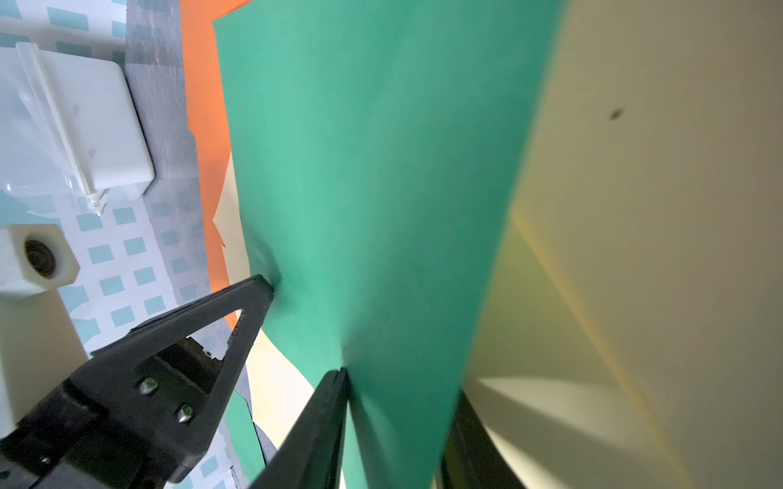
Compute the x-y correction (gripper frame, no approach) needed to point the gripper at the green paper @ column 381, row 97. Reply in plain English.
The sideways and vertical offset from the gripper's axis to the green paper @ column 381, row 97 is 0.1 inches left and 3.4 inches up.
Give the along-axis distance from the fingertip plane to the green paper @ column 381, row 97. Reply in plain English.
Along the tool axis, the green paper @ column 381, row 97 sits beyond the tool tip by 0.6 inches.
